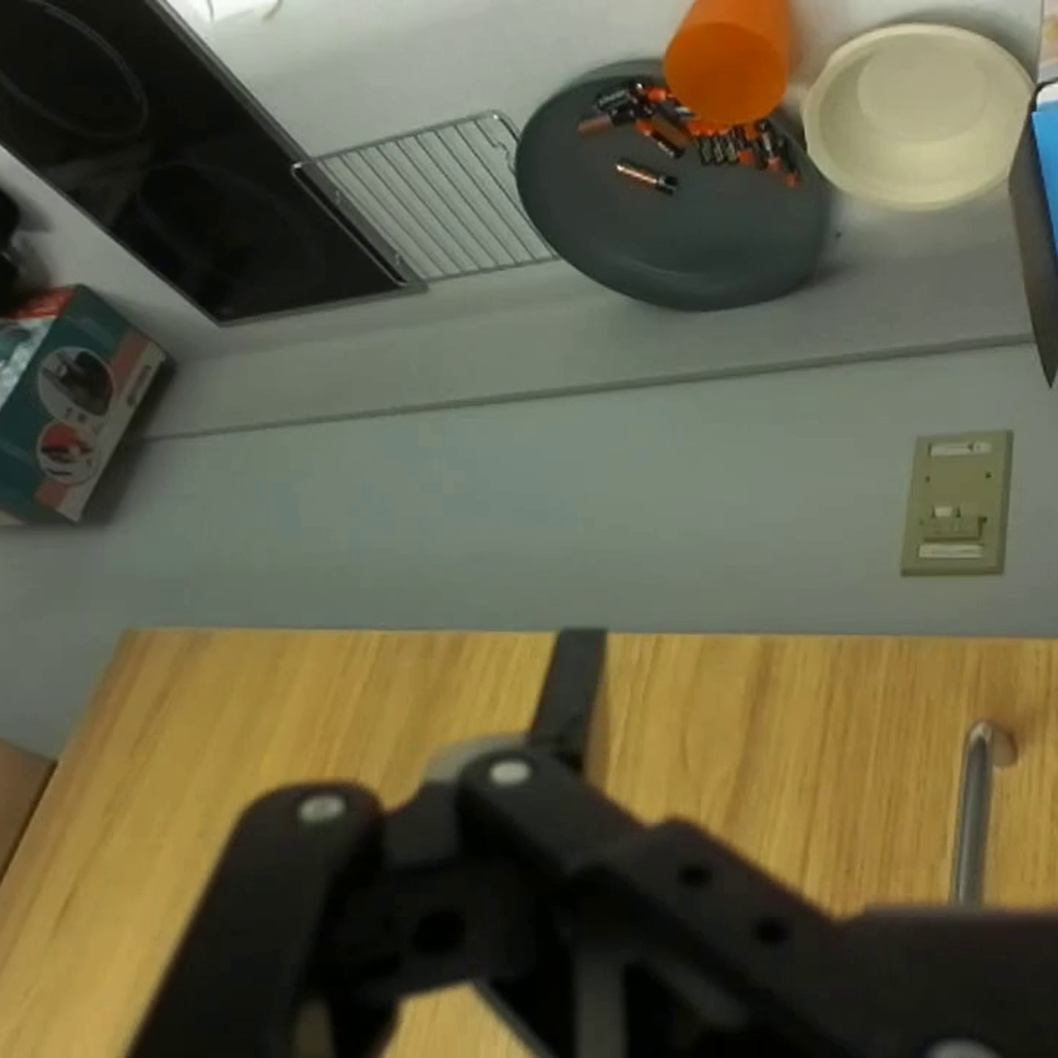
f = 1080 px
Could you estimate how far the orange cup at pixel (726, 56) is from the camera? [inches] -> Somewhere near 26.3 in.
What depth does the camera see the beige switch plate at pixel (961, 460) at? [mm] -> Estimated at 776 mm.
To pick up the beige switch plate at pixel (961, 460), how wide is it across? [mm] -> I'd estimate 69 mm.
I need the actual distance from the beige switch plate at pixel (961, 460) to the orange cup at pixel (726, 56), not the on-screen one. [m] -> approx 0.318 m
